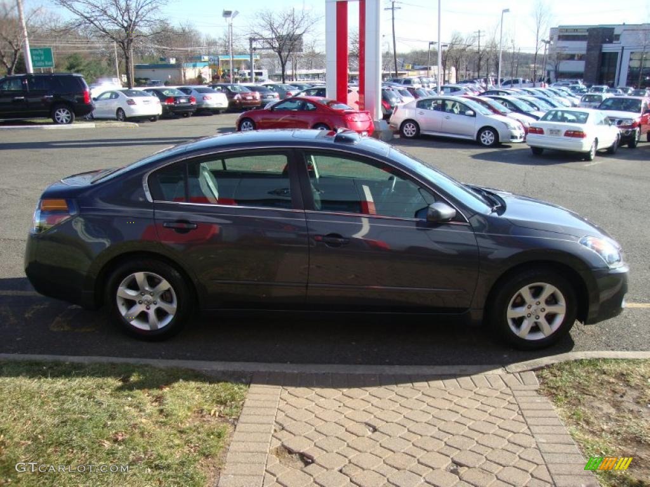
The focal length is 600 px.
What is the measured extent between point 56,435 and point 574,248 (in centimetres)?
370

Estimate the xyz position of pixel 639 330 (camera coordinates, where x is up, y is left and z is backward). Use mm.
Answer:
(-745, -2704, -5160)

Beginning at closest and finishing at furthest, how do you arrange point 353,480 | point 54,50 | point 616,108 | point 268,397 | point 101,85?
point 353,480 < point 268,397 < point 616,108 < point 101,85 < point 54,50

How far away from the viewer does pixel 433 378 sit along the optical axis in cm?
423

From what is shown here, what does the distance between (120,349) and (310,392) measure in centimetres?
168

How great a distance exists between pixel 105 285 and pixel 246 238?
3.99 feet

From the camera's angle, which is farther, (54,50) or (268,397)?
(54,50)

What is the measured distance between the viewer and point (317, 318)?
4.69 metres

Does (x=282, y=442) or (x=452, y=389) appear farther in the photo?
(x=452, y=389)

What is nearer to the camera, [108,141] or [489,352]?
[489,352]

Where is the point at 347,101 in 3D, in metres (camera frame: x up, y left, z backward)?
(5.27, -0.83, -22.19)

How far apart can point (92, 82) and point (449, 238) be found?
56802mm

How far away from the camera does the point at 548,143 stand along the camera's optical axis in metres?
17.0

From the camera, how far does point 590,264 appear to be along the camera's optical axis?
455cm

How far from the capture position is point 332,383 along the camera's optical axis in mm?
4109

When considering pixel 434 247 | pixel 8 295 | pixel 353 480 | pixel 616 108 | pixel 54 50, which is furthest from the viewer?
pixel 54 50

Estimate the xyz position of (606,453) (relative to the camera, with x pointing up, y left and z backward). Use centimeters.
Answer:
(-113, -152, -323)

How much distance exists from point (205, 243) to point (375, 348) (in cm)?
156

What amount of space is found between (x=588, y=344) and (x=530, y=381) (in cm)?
106

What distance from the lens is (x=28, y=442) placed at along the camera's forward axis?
10.0 feet

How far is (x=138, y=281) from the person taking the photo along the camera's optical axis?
4.65 meters

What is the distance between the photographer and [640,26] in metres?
78.6

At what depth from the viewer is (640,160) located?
17.8m
